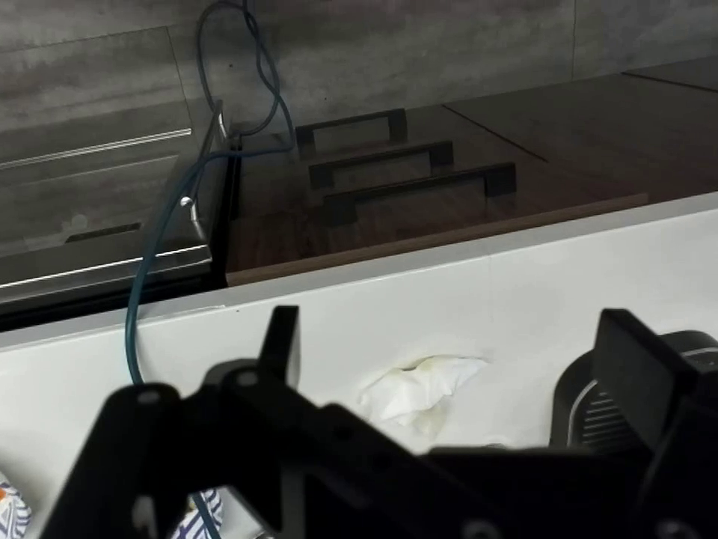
<question>Which is at a greater distance from the camera, the point at (202, 346) or the point at (133, 93)?</question>
<answer>The point at (133, 93).</answer>
<question>Distance of the point at (123, 343) from the lens?</question>
<answer>Roughly 19.5 inches.</answer>
<question>I'd like the distance from the camera to the point at (532, 138).</question>
<answer>Roughly 35.0 inches.</answer>
<question>Compute the depth of the point at (314, 423) in camera coordinates.</question>
<answer>Roughly 3.7 inches.</answer>
<question>How much is the distance from the point at (133, 93) to the point at (314, 423)?</question>
<answer>Roughly 52.1 inches.</answer>
<question>Along the viewing direction, how far away is the point at (244, 58)?</question>
<answer>Roughly 48.8 inches.</answer>
<question>The point at (202, 346) to the point at (532, 138), how far?</question>
<answer>Roughly 25.0 inches.</answer>
